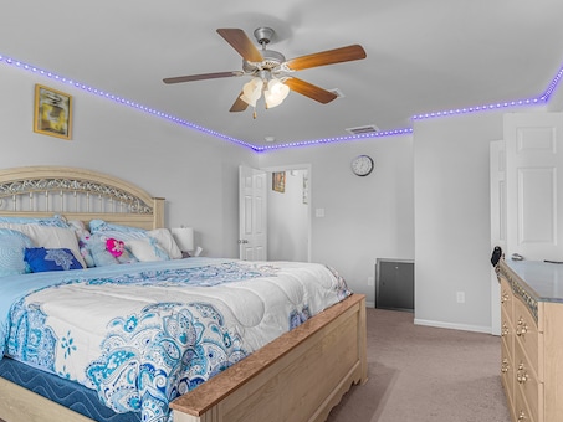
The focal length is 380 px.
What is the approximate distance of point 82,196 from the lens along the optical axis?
3272 millimetres

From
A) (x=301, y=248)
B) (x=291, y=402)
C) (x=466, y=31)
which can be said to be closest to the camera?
(x=291, y=402)

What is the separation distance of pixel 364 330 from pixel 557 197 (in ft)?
5.55

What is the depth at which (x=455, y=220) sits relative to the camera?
441 cm

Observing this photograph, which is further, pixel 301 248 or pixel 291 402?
pixel 301 248

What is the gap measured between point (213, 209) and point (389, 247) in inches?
95.7

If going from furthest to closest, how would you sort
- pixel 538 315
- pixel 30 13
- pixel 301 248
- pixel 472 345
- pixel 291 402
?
pixel 301 248
pixel 472 345
pixel 30 13
pixel 291 402
pixel 538 315

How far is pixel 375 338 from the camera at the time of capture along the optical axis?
397cm

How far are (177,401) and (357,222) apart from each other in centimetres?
459

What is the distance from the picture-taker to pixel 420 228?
4.56m

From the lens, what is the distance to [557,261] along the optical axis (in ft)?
9.72

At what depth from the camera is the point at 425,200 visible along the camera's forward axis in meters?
4.55

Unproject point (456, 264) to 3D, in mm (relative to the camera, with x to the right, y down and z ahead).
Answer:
(1905, 601, 4393)

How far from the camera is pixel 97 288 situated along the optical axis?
5.95 feet

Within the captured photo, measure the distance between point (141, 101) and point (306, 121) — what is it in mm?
1898

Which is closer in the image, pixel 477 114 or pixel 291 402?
pixel 291 402

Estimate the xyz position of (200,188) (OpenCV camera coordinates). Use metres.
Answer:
(-1.02, -0.28, 4.77)

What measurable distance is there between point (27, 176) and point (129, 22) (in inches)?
56.4

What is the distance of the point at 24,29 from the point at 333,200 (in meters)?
4.23

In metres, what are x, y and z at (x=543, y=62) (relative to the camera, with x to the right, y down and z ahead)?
(1.97, -1.12, 3.14)

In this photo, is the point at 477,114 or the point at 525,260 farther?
the point at 477,114

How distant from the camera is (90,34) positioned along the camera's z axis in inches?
96.2

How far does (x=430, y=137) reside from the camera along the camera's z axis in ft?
14.8
